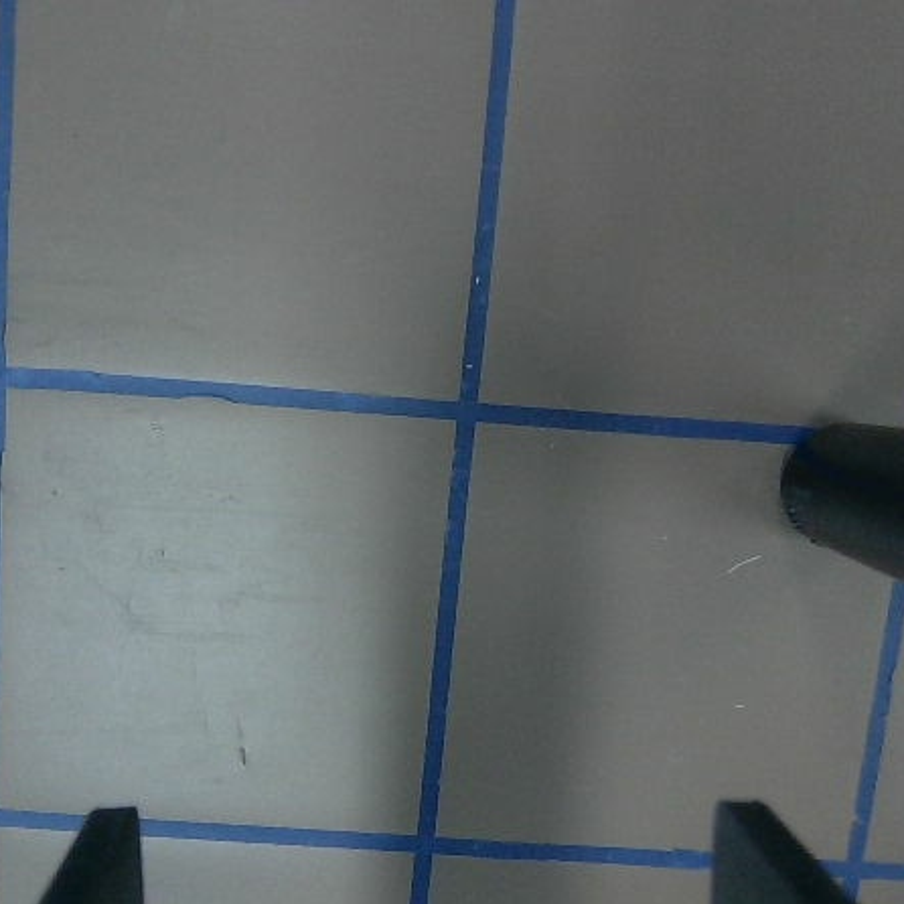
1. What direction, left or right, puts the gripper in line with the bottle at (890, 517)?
Right
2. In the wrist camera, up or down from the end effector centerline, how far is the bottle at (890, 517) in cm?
Up: 2.2 cm
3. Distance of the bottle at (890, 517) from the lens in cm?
38.4 cm
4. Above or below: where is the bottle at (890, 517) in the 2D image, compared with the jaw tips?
Above
